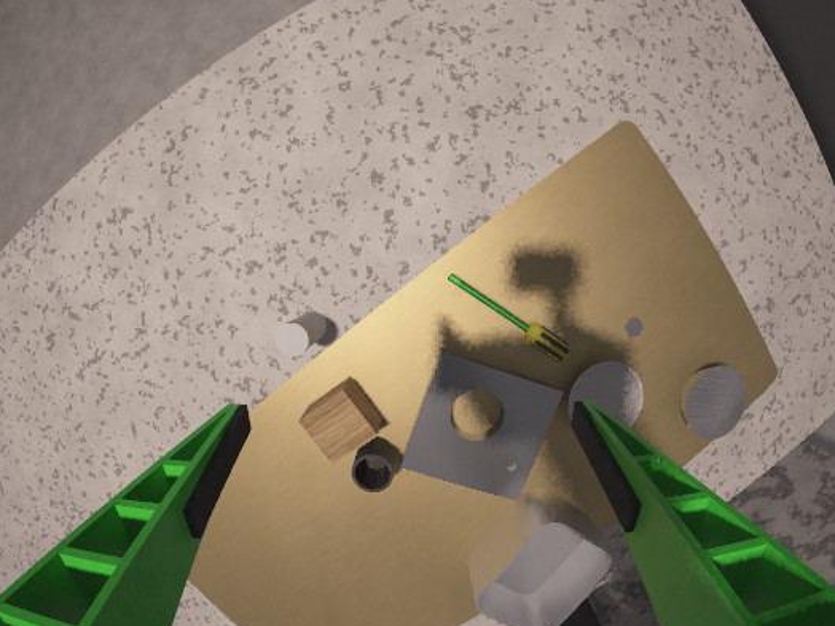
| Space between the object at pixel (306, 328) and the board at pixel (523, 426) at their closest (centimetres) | 10 |
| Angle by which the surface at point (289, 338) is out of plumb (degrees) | 90 |
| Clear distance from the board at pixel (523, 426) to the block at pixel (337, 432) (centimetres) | 3 |
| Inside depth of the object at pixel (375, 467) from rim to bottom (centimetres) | 4 |
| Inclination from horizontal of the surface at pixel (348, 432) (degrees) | 0 |
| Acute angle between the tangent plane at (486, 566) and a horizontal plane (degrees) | 90 |
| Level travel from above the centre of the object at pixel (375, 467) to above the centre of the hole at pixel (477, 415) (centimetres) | 10 |
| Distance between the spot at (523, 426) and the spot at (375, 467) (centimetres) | 14 |
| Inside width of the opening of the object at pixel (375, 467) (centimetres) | 3 |
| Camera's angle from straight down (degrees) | 6 |
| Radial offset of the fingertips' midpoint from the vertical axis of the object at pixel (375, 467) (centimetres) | 15 |
